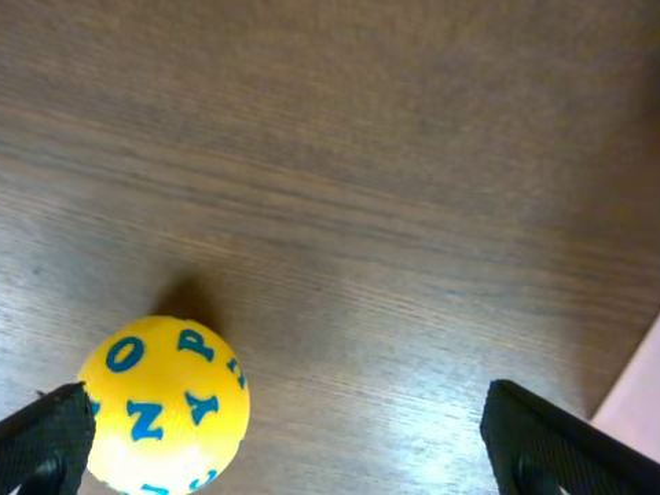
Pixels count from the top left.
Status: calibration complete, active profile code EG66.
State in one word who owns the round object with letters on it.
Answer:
Unknown
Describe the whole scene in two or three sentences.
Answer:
A round yellow object printed with dark letters sits on a brown wood-grain surface at the lower left. Two dark gripper fingers reach in from the bottom edge, and part of a pale pink object shows at the right edge.
From the camera, how far is point column 556, row 29? No need to be exact. Spell it out.
Answer:
seventeen centimetres
How much extra depth does point column 447, row 337 have over the ball near column 165, row 404? No need to be exact. Spell it out.
Answer:
seven centimetres
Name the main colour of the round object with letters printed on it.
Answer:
Yellow
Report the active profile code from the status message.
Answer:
EG66
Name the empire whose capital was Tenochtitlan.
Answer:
The Aztec Empire
